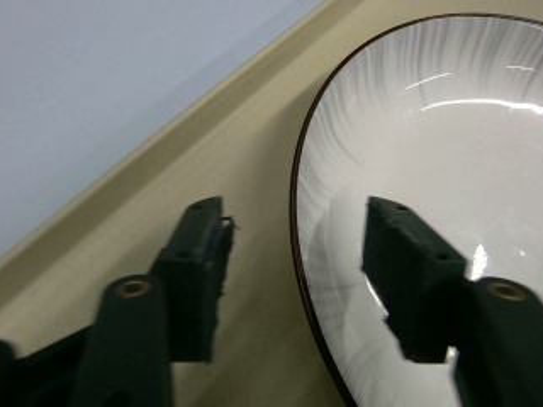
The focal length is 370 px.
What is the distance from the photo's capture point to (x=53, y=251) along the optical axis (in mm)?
118

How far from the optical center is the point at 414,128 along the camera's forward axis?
16.6 cm

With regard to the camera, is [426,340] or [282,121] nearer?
[426,340]

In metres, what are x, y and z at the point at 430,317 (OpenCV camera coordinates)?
(0.030, 0.022, 0.070)

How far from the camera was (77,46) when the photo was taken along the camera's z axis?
16.4 cm

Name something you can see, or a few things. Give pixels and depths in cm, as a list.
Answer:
- tray (158, 170): 13.6 cm
- plate (496, 170): 16.5 cm

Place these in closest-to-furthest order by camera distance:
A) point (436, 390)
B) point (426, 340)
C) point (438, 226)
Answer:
point (426, 340) < point (436, 390) < point (438, 226)

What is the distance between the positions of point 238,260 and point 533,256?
119 millimetres

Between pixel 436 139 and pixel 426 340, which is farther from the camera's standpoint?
pixel 436 139

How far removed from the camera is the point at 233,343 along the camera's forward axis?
12.0 cm

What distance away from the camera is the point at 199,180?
14.0cm

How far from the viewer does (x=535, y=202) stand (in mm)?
161

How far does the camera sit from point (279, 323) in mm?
124

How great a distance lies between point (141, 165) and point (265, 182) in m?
0.047

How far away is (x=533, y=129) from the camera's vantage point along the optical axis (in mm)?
173

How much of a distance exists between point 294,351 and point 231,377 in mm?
22

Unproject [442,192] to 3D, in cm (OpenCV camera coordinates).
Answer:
(7.1, -0.5, 15.5)

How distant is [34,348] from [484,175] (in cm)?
18.3
